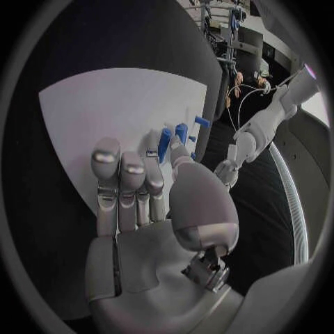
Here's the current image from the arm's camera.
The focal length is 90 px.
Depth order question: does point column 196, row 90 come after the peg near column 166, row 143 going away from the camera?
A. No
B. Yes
B
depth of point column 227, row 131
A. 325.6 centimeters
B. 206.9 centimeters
B
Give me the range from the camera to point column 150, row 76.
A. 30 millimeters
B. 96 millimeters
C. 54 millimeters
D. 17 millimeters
B
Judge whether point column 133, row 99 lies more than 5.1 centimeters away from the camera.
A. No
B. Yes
B
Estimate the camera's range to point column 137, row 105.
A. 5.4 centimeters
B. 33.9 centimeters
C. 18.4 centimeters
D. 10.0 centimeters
D
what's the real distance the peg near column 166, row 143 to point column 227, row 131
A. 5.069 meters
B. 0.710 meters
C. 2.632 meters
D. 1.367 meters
C
